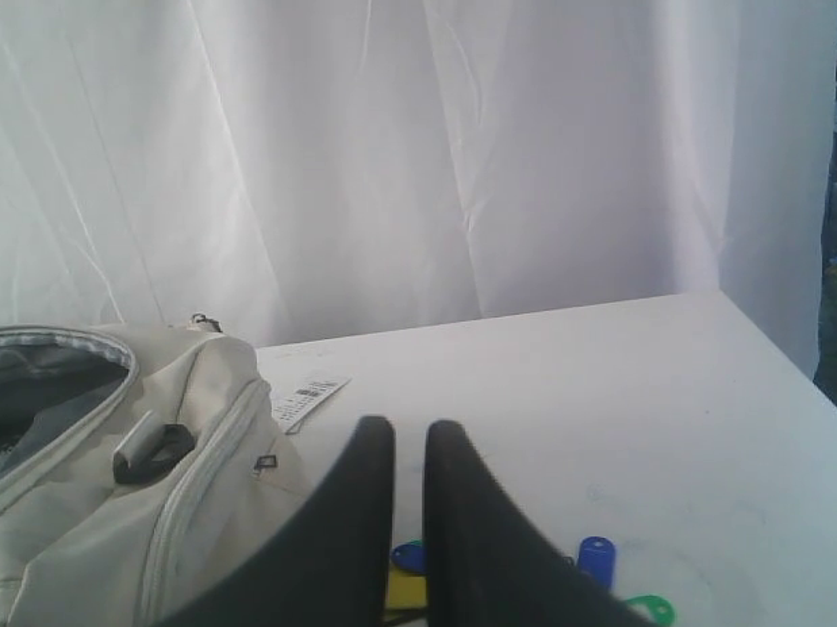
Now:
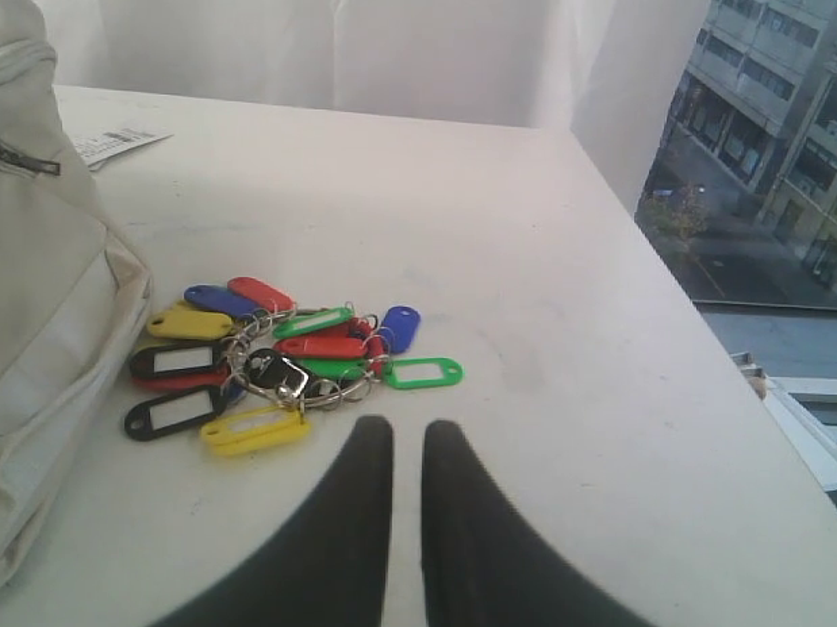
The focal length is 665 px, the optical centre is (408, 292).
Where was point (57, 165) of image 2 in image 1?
[274, 457]
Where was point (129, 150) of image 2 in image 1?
[319, 405]
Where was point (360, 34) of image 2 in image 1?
[492, 246]
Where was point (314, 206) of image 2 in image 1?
[485, 430]
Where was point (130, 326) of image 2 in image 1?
hidden
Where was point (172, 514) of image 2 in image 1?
out of view
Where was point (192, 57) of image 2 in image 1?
[353, 298]
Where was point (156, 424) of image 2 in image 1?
out of view
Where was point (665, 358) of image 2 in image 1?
out of view
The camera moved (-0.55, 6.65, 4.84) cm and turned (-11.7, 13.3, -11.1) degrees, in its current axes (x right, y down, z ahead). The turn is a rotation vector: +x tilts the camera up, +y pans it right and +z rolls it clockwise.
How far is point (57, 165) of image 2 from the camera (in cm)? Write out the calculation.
Match in image 1: (274, 457)
Lens distortion: small
Without the rotation = (274, 457) rotated by (11.7, -13.3, 11.1) degrees = (90, 280)
Disparity in y = 280 - 165 = 115 px
Pixels from centre = 280 - 292 = -12 px
Depth = (focal length · move down - pixels from centre · move ahead) / disparity = (665 · 6.65 - (-12) · 4.84) / 115 = (4422.25 - (-58.08)) / 115 = 4480.33 / 115 = 39.0 cm
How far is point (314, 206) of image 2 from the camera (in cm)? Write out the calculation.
Match in image 1: (485, 430)
Lens distortion: small
Without the rotation = (485, 430) rotated by (11.7, -13.3, 11.1) degrees = (316, 290)
Disparity in y = 290 - 206 = 84 px
Pixels from centre = 290 - 292 = -2 px
Depth = (focal length · move down - pixels from centre · move ahead) / disparity = (665 · 6.65 - (-2) · 4.84) / 84 = (4422.25 - (-9.68)) / 84 = 4431.93 / 84 = 52.8 cm
